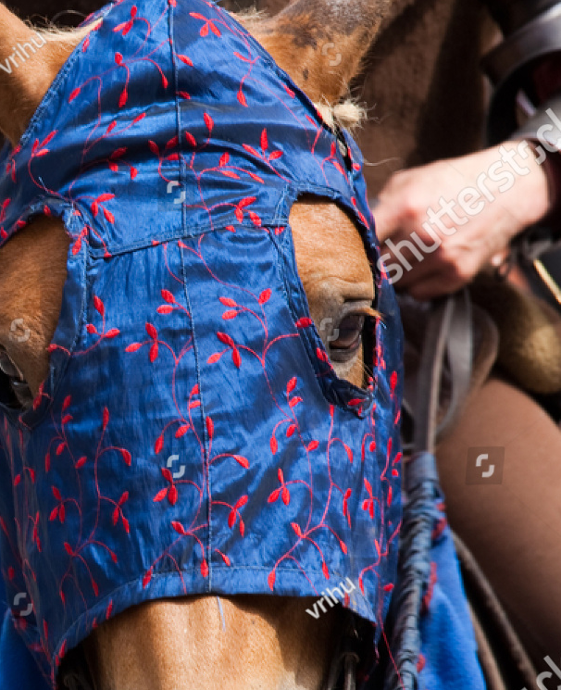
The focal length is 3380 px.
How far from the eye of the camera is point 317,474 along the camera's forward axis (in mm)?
3038

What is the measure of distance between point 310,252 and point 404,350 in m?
1.09

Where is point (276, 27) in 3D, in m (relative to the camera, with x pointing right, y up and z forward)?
(0.00, 0.33, 3.59)

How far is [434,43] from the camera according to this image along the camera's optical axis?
15.9 ft

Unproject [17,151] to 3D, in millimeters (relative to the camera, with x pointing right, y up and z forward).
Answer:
(-261, 192, 3355)

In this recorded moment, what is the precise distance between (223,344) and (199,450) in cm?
10

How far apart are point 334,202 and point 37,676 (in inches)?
24.8

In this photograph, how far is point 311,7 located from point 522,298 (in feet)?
4.29

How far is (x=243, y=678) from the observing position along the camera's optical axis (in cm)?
281

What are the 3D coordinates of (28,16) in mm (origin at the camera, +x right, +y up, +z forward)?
(-368, 479, 4947)

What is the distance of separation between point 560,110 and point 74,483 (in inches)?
63.0

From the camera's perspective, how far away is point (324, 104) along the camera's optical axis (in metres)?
3.54

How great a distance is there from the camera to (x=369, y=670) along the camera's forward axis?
3250mm

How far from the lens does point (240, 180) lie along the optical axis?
3.13 metres

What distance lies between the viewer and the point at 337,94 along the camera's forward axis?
3.58 metres

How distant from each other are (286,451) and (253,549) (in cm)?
13

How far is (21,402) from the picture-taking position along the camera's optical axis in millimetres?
3196

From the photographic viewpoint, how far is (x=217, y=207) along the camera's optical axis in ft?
10.1
